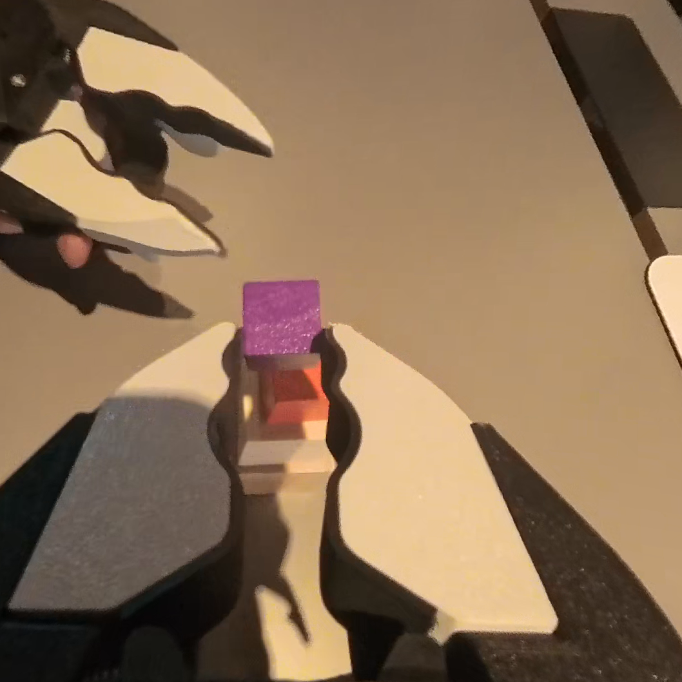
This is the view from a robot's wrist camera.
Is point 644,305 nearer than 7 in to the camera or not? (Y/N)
N
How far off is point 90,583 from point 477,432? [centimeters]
About 6.5 cm.
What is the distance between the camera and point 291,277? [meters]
Depth: 0.338 m.
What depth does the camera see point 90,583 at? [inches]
Approximately 2.4 in.
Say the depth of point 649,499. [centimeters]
33.5 cm from the camera.
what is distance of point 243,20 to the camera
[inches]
About 17.4 in from the camera.
